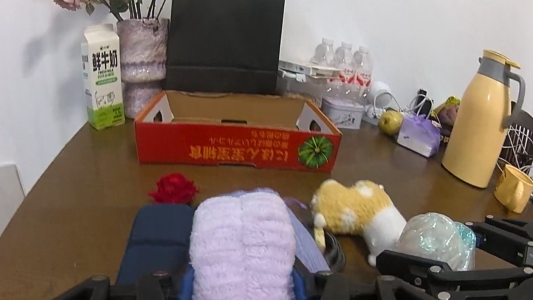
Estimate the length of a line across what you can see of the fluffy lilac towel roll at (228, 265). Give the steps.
Real span ≈ 4.6 cm
Edges: (193, 266), (293, 264)
Apparent span = √((293 − 193)² + (266 − 264)²) = 100 px
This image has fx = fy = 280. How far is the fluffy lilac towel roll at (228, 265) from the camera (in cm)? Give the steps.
Depth = focal length × real span ÷ apparent span = 280 × 4.6 ÷ 100 = 12.9 cm
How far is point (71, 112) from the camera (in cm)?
67.9
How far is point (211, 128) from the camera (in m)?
0.409
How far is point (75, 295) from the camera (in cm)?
7.9
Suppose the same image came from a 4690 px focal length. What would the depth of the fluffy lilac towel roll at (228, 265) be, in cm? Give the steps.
Depth = focal length × real span ÷ apparent span = 4690 × 4.6 ÷ 100 = 215.7 cm
